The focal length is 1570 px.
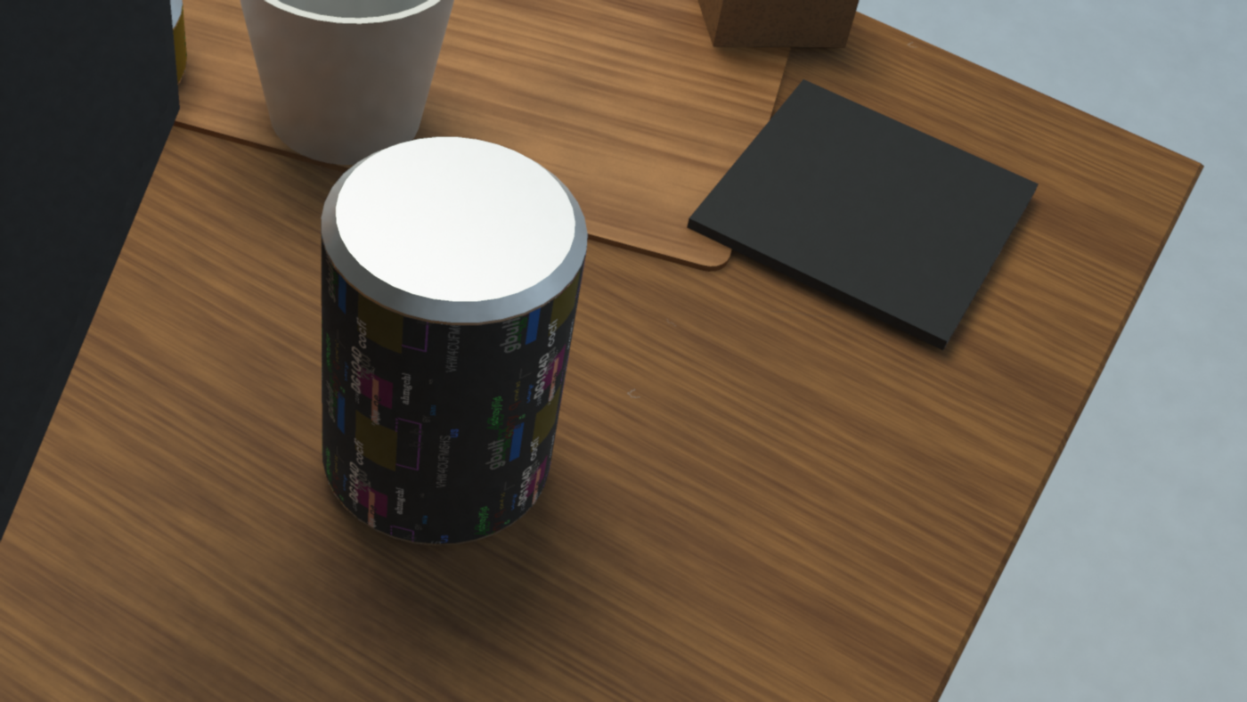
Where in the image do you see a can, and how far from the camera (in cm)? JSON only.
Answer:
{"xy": [445, 335], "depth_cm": 41.7}

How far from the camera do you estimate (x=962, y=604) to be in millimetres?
506

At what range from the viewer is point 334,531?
492 millimetres

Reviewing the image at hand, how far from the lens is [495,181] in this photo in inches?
17.60

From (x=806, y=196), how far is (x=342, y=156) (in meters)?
0.18

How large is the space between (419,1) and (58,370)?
279 mm

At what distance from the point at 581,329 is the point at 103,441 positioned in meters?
0.17

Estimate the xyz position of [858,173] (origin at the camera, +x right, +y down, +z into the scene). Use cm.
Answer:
(9.4, -7.1, 63.2)

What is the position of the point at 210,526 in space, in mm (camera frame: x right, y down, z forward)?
(-128, 54, 487)

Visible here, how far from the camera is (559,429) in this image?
532 mm

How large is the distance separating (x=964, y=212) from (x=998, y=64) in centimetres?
174.3

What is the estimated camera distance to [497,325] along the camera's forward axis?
418 millimetres

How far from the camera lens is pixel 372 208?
1.420 ft

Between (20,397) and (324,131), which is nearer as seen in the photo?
(20,397)

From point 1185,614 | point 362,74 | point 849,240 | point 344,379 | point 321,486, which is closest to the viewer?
point 344,379

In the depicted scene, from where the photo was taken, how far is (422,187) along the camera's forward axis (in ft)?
1.45

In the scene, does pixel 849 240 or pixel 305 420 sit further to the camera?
pixel 849 240

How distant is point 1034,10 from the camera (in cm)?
238.9
